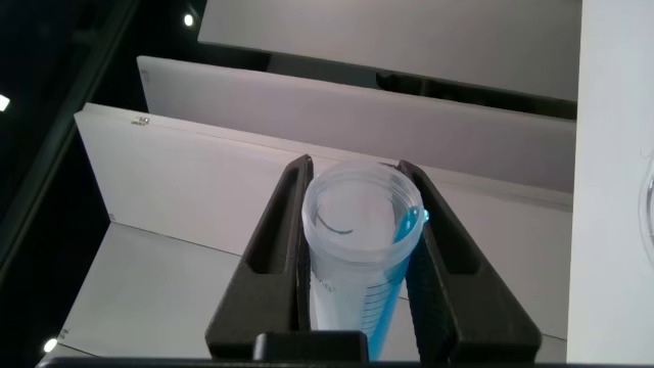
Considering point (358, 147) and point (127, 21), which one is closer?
point (358, 147)

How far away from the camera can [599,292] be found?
9.56 inches

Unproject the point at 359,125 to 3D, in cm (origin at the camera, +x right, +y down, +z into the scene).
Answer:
(11.9, -18.0, 103.6)

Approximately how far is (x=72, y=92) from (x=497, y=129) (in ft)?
11.183

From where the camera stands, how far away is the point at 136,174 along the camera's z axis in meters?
1.042

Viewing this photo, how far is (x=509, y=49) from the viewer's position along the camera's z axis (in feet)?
4.290

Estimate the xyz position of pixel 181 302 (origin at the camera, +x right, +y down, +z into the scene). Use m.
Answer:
(-0.471, 0.402, 1.108)

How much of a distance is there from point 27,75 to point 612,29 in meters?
3.645

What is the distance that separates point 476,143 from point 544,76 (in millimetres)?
607

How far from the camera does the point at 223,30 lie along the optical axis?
151.8 centimetres

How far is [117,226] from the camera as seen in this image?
1229 millimetres

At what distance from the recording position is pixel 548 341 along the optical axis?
87.0 centimetres

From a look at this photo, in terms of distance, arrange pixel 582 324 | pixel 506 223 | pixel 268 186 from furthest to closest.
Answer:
pixel 268 186, pixel 506 223, pixel 582 324

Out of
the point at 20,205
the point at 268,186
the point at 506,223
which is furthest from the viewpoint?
the point at 20,205

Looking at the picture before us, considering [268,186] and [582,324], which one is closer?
[582,324]

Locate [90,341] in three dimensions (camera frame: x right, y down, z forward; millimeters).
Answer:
(-780, 538, 1106)

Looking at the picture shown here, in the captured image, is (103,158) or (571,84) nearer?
(103,158)

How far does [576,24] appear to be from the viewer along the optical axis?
1.283 m

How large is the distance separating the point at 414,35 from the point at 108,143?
3.925ft

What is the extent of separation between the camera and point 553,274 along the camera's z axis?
2.685 feet

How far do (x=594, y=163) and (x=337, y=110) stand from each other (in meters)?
0.801

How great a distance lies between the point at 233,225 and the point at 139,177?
0.337m

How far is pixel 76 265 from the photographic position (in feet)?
9.419
